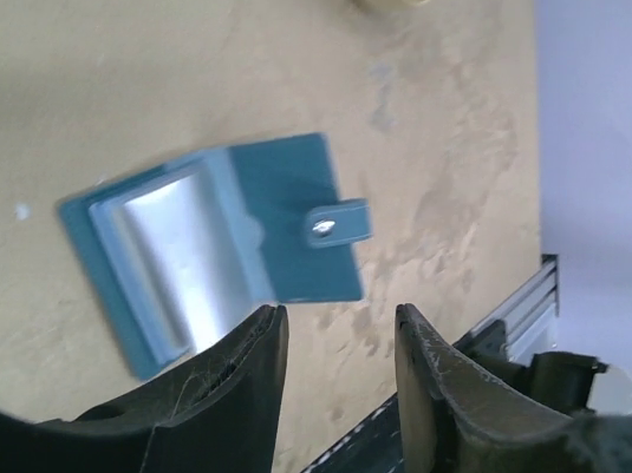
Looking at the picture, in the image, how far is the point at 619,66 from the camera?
1.938 feet

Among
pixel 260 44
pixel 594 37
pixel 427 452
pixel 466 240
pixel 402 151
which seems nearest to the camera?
pixel 427 452

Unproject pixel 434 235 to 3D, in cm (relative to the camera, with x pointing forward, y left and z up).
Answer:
(49.0, -11.7, 0.1)

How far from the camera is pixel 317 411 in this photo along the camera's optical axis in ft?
1.27

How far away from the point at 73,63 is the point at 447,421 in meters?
0.25

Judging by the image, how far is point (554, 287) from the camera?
29.09 inches

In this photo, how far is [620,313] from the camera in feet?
2.22

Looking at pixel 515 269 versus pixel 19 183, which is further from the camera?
pixel 515 269

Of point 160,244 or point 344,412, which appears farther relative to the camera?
point 344,412

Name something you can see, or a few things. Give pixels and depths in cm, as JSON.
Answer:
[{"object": "holder", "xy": [293, 255], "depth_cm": 29.9}]

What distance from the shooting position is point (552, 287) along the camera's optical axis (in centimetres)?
73.4

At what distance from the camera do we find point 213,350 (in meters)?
0.10

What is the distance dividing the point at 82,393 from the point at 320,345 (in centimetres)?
17.1

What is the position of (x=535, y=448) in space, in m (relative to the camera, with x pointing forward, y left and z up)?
(0.038, -0.017, -0.017)

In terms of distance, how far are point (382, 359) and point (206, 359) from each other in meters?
0.36

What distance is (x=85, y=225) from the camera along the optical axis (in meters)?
0.25

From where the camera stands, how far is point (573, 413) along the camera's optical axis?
42.7 centimetres

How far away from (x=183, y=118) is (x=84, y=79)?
5.4 cm
